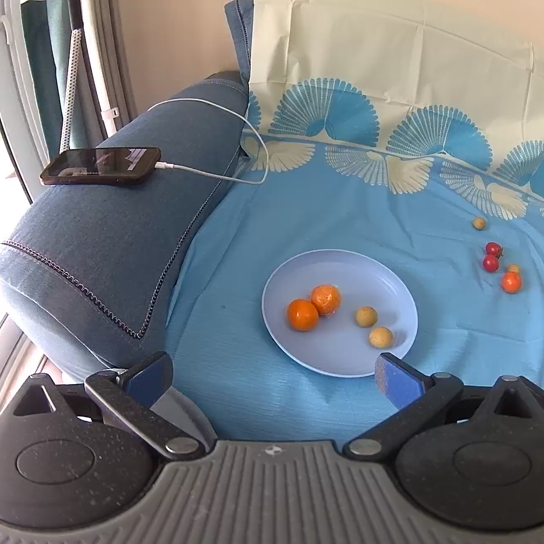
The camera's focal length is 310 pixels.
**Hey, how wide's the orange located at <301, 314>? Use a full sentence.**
The real width of the orange located at <301, 314> is roughly 3.6 centimetres.

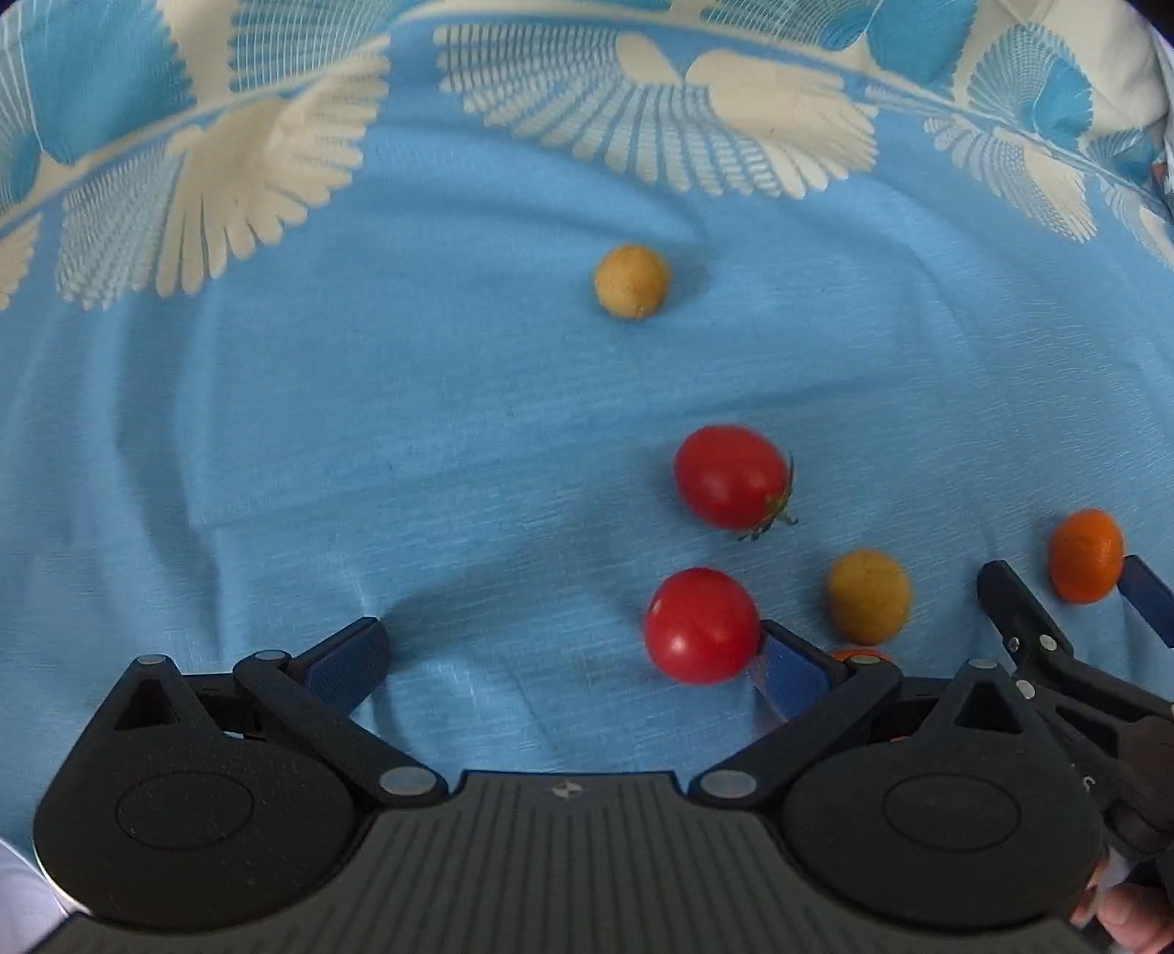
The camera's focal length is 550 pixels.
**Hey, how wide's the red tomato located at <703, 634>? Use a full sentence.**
The real width of the red tomato located at <703, 634> is roughly 2.9 centimetres.

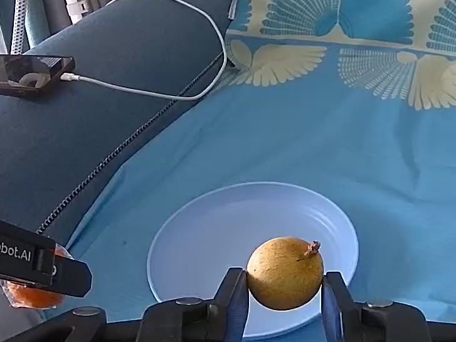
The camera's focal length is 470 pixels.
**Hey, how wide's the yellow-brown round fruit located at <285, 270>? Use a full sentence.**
The real width of the yellow-brown round fruit located at <285, 270> is roughly 2.1 centimetres.

